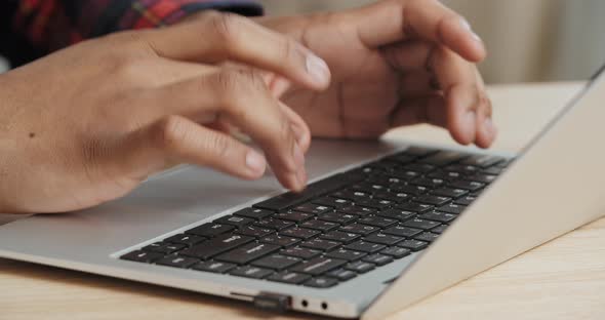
- camera to the laptop keyboard located at [335, 221] distance pls
- 0.73 meters
- I'd like the distance from the camera to the spot at [565, 235].
- 0.75 meters
- Depth to the black keyboard key located at [310, 192], please.
- 0.80 meters
- Is the spot at [367, 212] more remote from the camera than the spot at [449, 27]?
- no
- Work out how far the shift key located at [216, 246] is from the camera's viewpoint.
- 0.69 meters
- Need depth of the spot at [324, 224] from the camera.
- 0.72 meters
- Find the real distance, not the image one, between the laptop keyboard located at [335, 221] and the shift key located at [216, 246].
- 0.07 meters
- Any idea how far the spot at [367, 212] is from the black keyboard key located at [310, 192]?
- 0.06 meters
